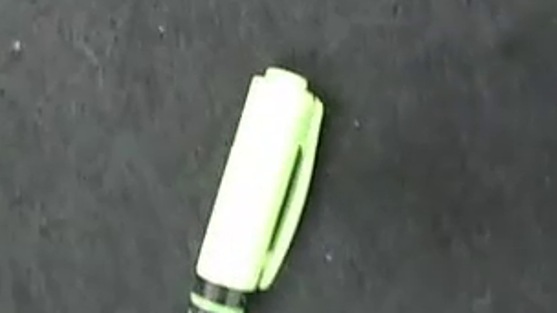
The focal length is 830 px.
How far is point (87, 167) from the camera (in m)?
0.172
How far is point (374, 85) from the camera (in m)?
0.158
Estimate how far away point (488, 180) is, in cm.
15.5
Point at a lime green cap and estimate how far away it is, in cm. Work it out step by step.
Location: (261, 198)
Endpoints: (234, 288), (297, 76)
Size in the image = √((297 − 234)² + (288 − 76)²) = 221 px
Actual size ≈ 4.1 cm
Distance from the camera = focal length × actual size ÷ size in the image = 830 × 4.1 ÷ 221 = 15.4 cm
